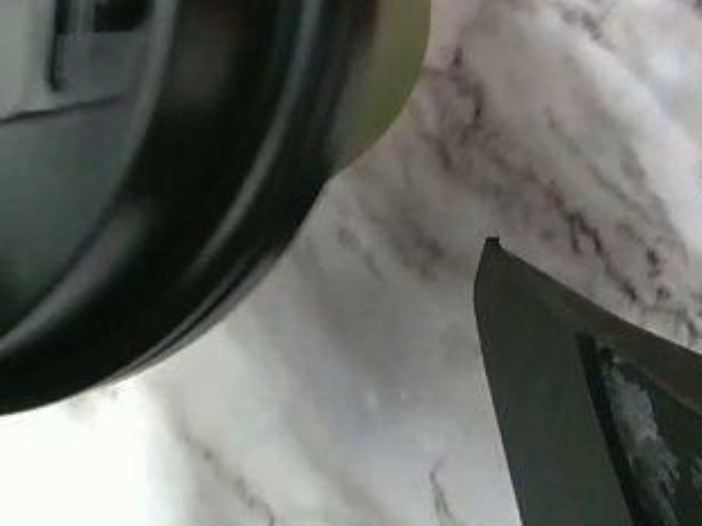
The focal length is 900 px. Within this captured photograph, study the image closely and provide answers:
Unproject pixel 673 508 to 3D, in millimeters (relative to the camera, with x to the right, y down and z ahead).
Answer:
(29, 22, 86)

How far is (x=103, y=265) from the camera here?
6.4cm

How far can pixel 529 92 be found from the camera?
17.0 centimetres

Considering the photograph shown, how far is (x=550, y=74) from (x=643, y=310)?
47 millimetres

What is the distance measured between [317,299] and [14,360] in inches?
4.74

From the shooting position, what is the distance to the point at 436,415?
0.187 m

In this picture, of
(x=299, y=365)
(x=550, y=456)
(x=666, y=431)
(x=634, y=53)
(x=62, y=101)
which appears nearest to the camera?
(x=62, y=101)

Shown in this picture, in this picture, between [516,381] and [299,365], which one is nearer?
[516,381]

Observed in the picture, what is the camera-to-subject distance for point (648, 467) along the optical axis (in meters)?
0.091

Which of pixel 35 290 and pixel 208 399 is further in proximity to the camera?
pixel 208 399

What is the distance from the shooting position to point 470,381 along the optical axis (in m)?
0.184

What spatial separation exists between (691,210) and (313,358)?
7.9 cm

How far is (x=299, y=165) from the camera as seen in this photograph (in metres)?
0.068

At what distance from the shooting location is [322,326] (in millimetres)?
190

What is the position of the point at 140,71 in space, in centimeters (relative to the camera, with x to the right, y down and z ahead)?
(-1.4, -1.3, 5.9)

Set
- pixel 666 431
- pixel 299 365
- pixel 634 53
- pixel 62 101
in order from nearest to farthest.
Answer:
pixel 62 101
pixel 666 431
pixel 634 53
pixel 299 365

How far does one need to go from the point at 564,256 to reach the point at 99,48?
12.8cm

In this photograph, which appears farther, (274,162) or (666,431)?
(666,431)

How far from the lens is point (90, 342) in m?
0.072

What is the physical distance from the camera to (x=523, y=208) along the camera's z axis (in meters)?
0.174

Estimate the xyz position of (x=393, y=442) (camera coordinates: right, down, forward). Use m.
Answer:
(0.008, 0.036, 0.191)

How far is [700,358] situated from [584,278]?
0.070 meters

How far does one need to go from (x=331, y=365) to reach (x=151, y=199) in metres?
0.131
